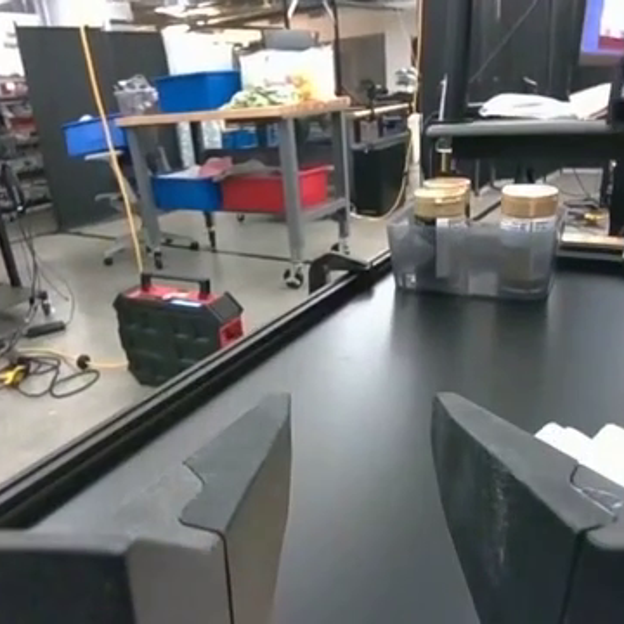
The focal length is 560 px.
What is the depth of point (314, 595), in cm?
28.6
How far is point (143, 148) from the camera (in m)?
3.48
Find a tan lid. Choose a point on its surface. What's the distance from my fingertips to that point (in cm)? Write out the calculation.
Where the fingertips would meet: pixel (364, 415), depth ≈ 11.0 cm
Tan lid: pixel (533, 200), depth ≈ 58.9 cm
Forward = object depth - fingertip depth = 58.9 - 11.0 = 47.9 cm
Right of the fingertips ≈ 22.2 cm
Down from the fingertips ≈ -14.2 cm
Distance = sqrt(forward^2 + right^2 + down^2) = sqrt(47.9^2 + 22.2^2 + (-14.2)^2) = 54.7 cm
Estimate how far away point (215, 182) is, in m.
3.43
